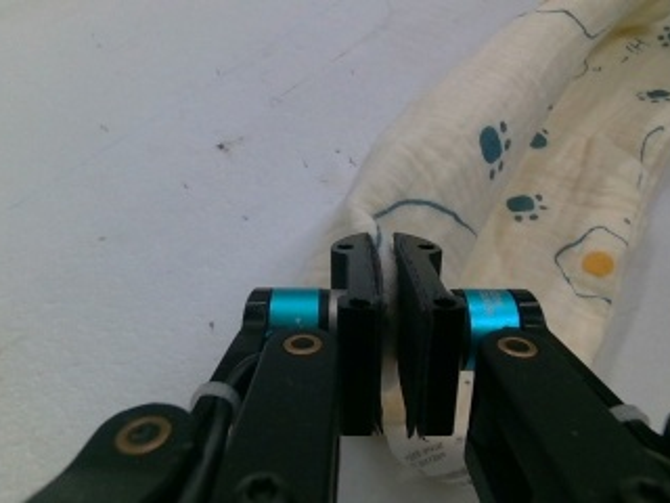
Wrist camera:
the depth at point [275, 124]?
21.6 centimetres
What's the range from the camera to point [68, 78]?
23.0 centimetres
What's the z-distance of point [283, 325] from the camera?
8.4 centimetres
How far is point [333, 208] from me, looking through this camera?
18.8 centimetres
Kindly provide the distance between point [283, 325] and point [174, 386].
7.6 centimetres
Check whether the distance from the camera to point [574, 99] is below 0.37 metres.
Yes
